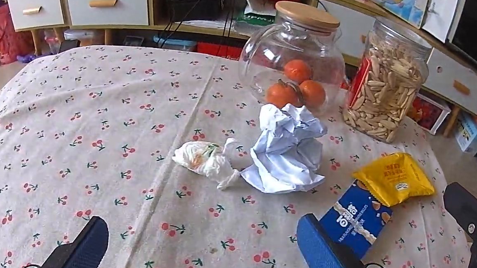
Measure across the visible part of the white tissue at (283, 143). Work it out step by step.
Real span ≈ 7.2 cm
Edges: (281, 193), (286, 105)
Span in the image = √((286 − 281)² + (193 − 105)²) = 88 px
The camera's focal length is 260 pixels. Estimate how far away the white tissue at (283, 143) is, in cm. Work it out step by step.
Depth = focal length × real span / span in the image = 260 × 7.2 / 88 = 21.3 cm
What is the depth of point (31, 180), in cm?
22.3
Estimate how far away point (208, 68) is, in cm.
36.8
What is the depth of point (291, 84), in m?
0.292
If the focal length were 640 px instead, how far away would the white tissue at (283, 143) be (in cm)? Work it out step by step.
Depth = focal length × real span / span in the image = 640 × 7.2 / 88 = 52.4 cm
